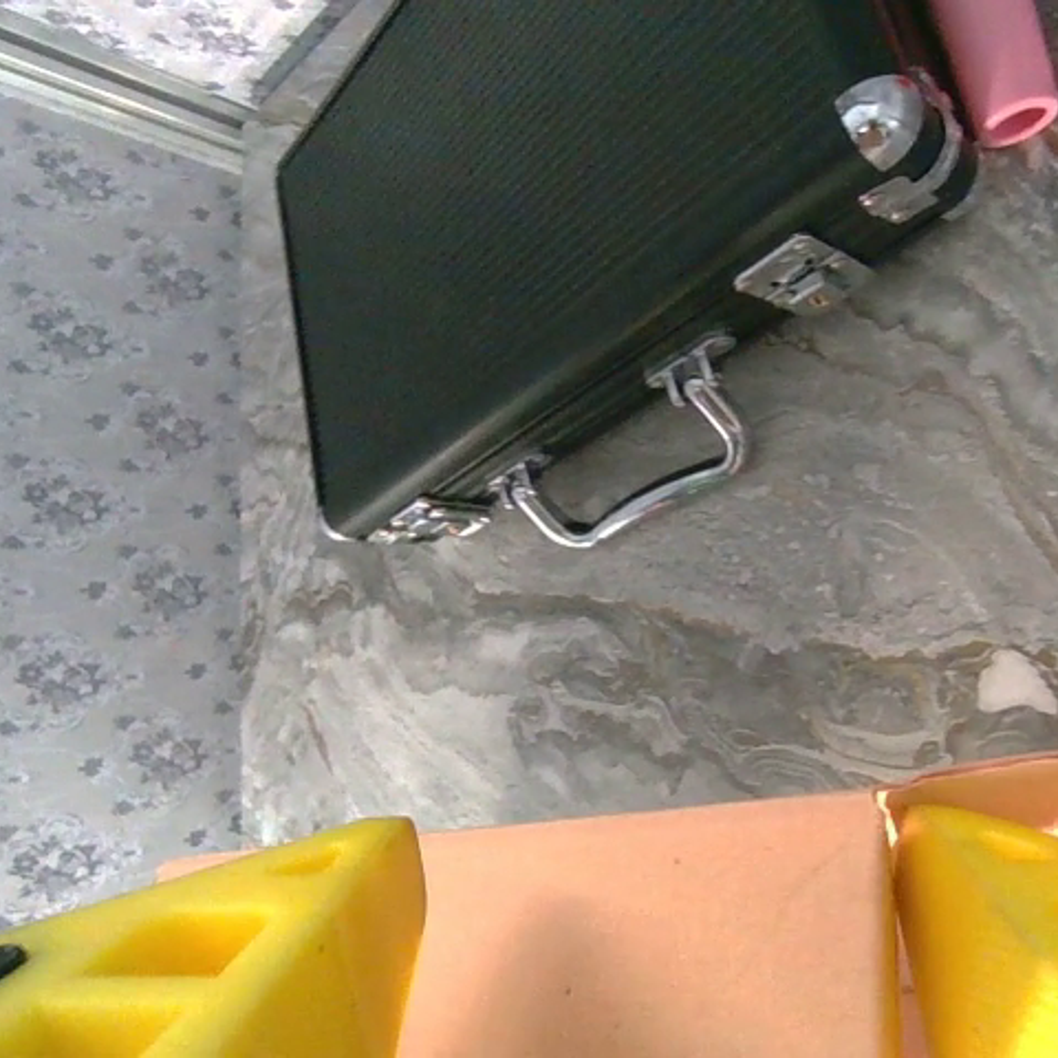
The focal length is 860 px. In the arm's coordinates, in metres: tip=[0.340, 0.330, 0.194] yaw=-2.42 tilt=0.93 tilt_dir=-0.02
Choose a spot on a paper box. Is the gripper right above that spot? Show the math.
Paper box: pixel (724, 931)
Spot straight below the gripper: (674, 852)
Gap right in the image ≈ 0.008 m
Gap up in the image ≈ -0.006 m
Image right, in the arm's axes = (cos(yaw), sin(yaw)) = (cos(-2.42), sin(-2.42)) = (-0.751, -0.661)
Image up, in the arm's axes = (-sin(yaw), cos(yaw)) = (0.661, -0.751)
Move = gap right × image right + gap up × image up = 0.008 × (-0.751, -0.661) + (-0.006) × (0.661, -0.751) = (-0.010, -0.001) m
New position = tip + move = (0.340, 0.330) + (-0.010, -0.001) = (0.330, 0.329) m
Distance to move = √((-0.010)² + (-0.001)²) = 0.010 m
Lined up (within 0.02 m)? 0.010 < 0.02, so yes
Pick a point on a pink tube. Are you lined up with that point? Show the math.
Pink tube: pixel (992, 38)
Spot straight below the gripper: (674, 852)
Gap right in the image ≈ -0.012 m (measured in the arm's xy plane; from this camera angle, the point appears right of the landing spot)
Gap up in the image ≈ 0.181 m
Image right, in the arm's axes = (cos(yaw), sin(yaw)) = (cos(-2.42), sin(-2.42)) = (-0.751, -0.661)
Image up, in the arm's axes = (-sin(yaw), cos(yaw)) = (0.661, -0.751)
Move = gap right × image right + gap up × image up = -0.012 × (-0.751, -0.661) + 0.181 × (0.661, -0.751) = (0.129, -0.128) m
New position = tip + move = (0.340, 0.330) + (0.129, -0.128) = (0.469, 0.202) m
Distance to move = √(0.129² + (-0.128)²) = 0.182 m
Lined up (within 0.02 m)? 0.182 ≥ 0.02, so no
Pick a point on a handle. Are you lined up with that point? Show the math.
Handle: pixel (688, 380)
Spot straight below the gripper: (674, 852)
Gap right in the image ≈ -0.115 m
Gap up in the image ≈ 0.110 m
Image right, in the arm's axes = (cos(yaw), sin(yaw)) = (cos(-2.42), sin(-2.42)) = (-0.751, -0.661)
Image up, in the arm's axes = (-sin(yaw), cos(yaw)) = (0.661, -0.751)
Move = gap right × image right + gap up × image up = -0.115 × (-0.751, -0.661) + 0.110 × (0.661, -0.751) = (0.159, -0.007) m
New position = tip + move = (0.340, 0.330) + (0.159, -0.007) = (0.499, 0.323) m
Distance to move = √(0.159² + (-0.007)²) = 0.159 m
Lined up (within 0.02 m)? 0.159 ≥ 0.02, so no
